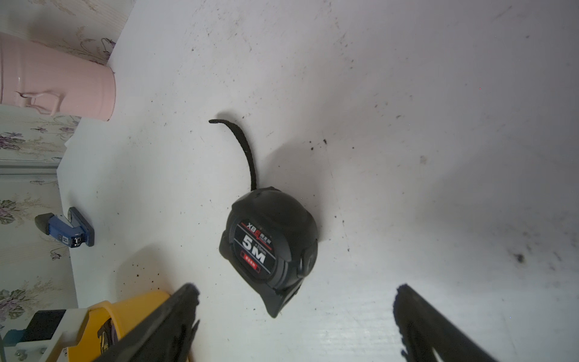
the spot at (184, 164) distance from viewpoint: 24.8 cm
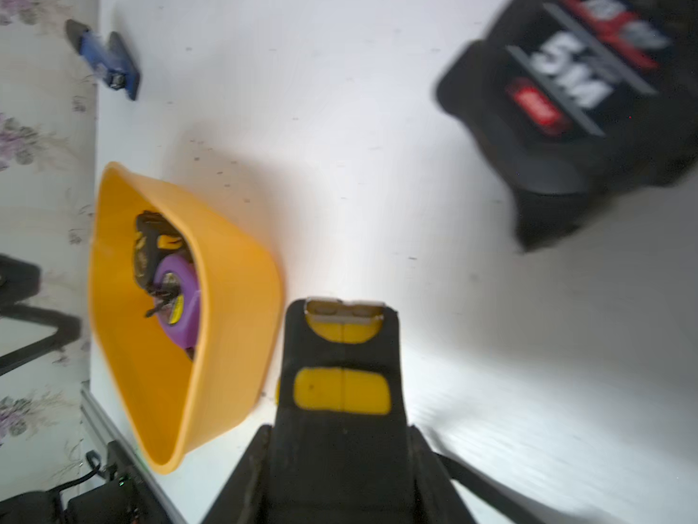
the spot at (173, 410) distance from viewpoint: 24.2 cm
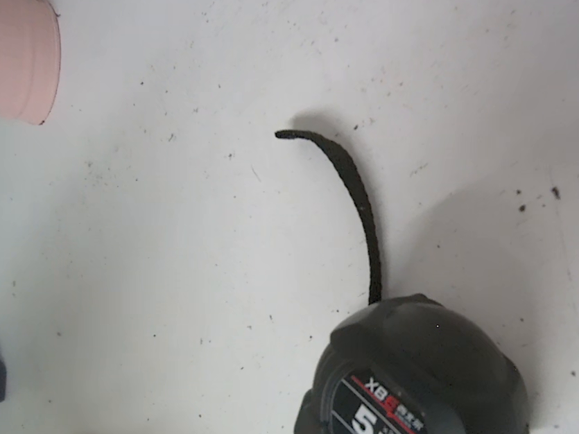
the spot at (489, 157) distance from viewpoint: 15.0 cm
